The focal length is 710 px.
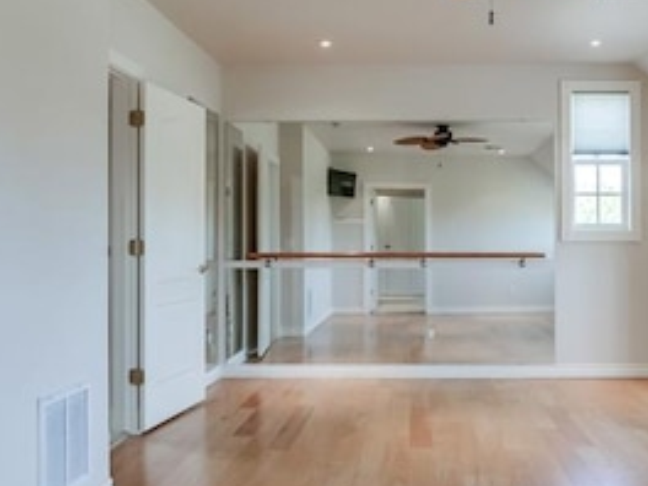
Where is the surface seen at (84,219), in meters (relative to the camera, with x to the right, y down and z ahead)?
(-0.96, -0.10, 3.12)

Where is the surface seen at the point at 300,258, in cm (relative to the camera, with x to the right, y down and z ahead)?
(-17, 14, 666)

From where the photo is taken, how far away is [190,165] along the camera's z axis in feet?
16.9

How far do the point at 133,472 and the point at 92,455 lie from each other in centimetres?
72

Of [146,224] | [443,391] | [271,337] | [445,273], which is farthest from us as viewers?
[445,273]

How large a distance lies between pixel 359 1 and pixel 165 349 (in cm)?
258

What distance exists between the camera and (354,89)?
19.9ft

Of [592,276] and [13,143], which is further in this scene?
[592,276]

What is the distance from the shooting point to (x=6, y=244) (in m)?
2.56

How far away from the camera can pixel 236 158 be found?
652 centimetres

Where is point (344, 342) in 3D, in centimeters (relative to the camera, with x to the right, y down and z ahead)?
(27, 107, 771)

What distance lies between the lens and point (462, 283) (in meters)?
9.79

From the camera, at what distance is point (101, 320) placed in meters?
3.29

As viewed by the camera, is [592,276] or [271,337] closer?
[592,276]

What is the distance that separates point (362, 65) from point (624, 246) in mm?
2736

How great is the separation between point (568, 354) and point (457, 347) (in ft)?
5.22

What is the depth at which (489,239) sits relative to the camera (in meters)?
10.2

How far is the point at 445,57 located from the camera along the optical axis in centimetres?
573

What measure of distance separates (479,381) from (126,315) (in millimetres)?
2915

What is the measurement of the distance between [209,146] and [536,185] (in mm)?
5302

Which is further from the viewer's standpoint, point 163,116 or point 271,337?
point 271,337

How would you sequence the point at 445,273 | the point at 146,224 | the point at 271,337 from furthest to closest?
1. the point at 445,273
2. the point at 271,337
3. the point at 146,224

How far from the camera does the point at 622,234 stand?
18.7 ft
